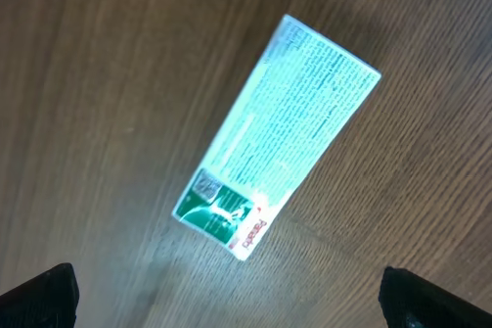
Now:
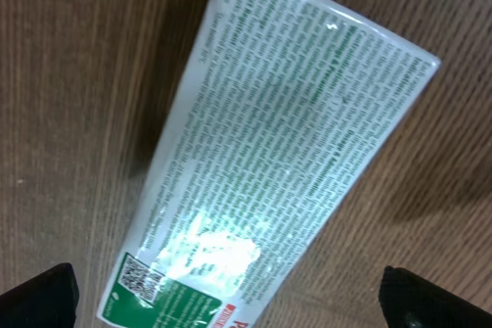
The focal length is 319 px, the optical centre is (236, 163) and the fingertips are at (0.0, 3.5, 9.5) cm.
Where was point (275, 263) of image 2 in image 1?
[288, 180]
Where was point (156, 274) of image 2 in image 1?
[218, 182]
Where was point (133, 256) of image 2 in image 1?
[206, 170]
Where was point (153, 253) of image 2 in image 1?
[219, 168]
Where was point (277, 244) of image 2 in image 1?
[291, 167]
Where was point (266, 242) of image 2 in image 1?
[285, 165]
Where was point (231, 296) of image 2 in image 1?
[260, 200]
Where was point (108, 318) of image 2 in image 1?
[179, 215]
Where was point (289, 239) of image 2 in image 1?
[297, 164]
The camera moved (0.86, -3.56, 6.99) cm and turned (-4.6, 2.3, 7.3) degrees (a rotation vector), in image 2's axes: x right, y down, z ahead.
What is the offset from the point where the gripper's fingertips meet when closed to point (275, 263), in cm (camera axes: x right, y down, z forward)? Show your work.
In image 1: (288, 180)
Lens distortion: small
With the camera's turn undone = (288, 180) rotated by (4.6, -2.3, -7.3) degrees = (275, 149)
Parallax in y = 149 - 263 = -114 px
Pixels from centre = 149 - 163 = -14 px
Depth = (focal length * move down - pixels from centre * move ahead) / parallax = (319 * (-3.56) - (-14) * 6.99) / (-114) = (-1135.64 - (-97.86)) / (-114) = -1037.78 / (-114) = 9.1 cm
Right of the camera = (x - centre x) * depth / focal length = (275 - 236) * 9.1 / 319 = 1.1 cm
Down from the camera = (y - centre y) * depth / focal length = (263 - 163) * 9.1 / 319 = 2.9 cm
Offset = (right, down, depth) - fingertips = (1.1, 2.9, 9.1) - (0.0, 3.5, 9.5) = (1.1, -0.6, -0.4) cm
Would the fingertips close on that exact spot? yes
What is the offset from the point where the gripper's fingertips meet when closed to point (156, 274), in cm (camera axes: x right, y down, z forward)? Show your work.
In image 1: (218, 182)
Lens distortion: small
With the camera's turn undone = (218, 182) rotated by (4.6, -2.3, -7.3) degrees = (206, 159)
Parallax in y = 159 - 274 = -115 px
Pixels from centre = 159 - 163 = -4 px
Depth = (focal length * move down - pixels from centre * move ahead) / parallax = (319 * (-3.56) - (-4) * 6.99) / (-115) = (-1135.64 - (-27.96)) / (-115) = -1107.68 / (-115) = 9.6 cm
Right of the camera = (x - centre x) * depth / focal length = (156 - 236) * 9.6 / 319 = -2.4 cm
Down from the camera = (y - centre y) * depth / focal length = (274 - 163) * 9.6 / 319 = 3.3 cm
Offset = (right, down, depth) - fingertips = (-2.4, 3.3, 9.6) - (0.0, 3.5, 9.5) = (-2.4, -0.2, 0.1) cm
Would the fingertips close on that exact spot? maybe
